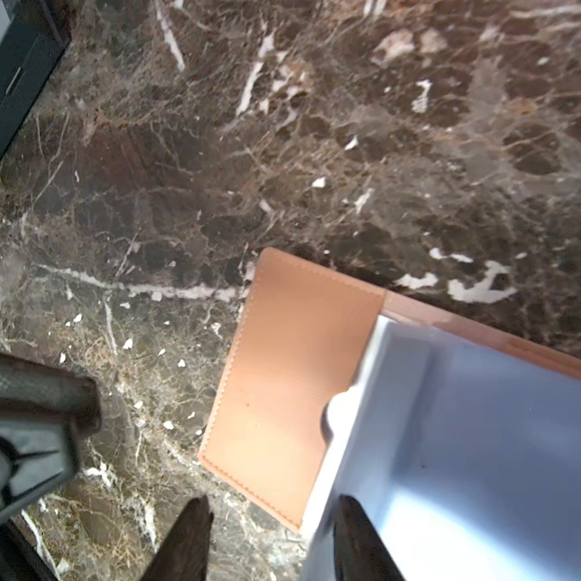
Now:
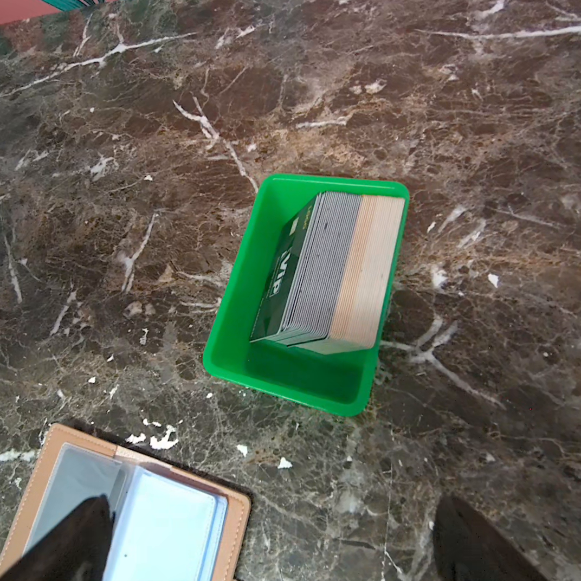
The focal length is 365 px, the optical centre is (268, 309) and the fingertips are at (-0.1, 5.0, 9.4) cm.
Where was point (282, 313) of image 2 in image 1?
out of view
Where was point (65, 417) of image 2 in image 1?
[277, 242]
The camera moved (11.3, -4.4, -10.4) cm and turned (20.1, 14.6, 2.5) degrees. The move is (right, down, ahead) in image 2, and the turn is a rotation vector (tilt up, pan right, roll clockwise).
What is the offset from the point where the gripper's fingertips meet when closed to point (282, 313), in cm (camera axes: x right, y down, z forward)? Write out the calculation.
In image 1: out of view, so can't triangulate
Depth ≈ 20.2 cm
Right of the camera = (x - centre x) · depth / focal length = (282 - 268) · 20.2 / 365 = 0.8 cm
Down from the camera = (y - centre y) · depth / focal length = (313 - 309) · 20.2 / 365 = 0.2 cm
From the fingertips = (right, down, depth) - fingertips = (0.8, 0.2, 20.2) - (-0.1, 5.0, 9.4) = (0.9, -4.8, 10.8) cm
Would closing now pinch that exact spot? no
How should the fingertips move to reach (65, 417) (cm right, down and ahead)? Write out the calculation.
In image 1: (277, 242)
Lens distortion: small
With the camera's turn undone = (277, 242) rotated by (-20.1, -14.6, -2.5) degrees = (181, 374)
Disparity in x = 181 - 65 = 116 px
Pixels from centre = 181 - 268 = -87 px
Depth = (focal length · move right - pixels from centre · move ahead) / disparity = (365 · 11.3 - (-87) · (-10.4)) / 116 = (4124.5 - 904.8) / 116 = 3219.7 / 116 = 27.8 cm
Right of the camera ≈ -15.5 cm
Down from the camera ≈ 7.7 cm
From the fingertips = (right, down, depth) - fingertips = (-15.5, 7.7, 27.8) - (-0.1, 5.0, 9.4) = (-15.4, 2.7, 18.4) cm
Would closing now pinch that exact spot? no
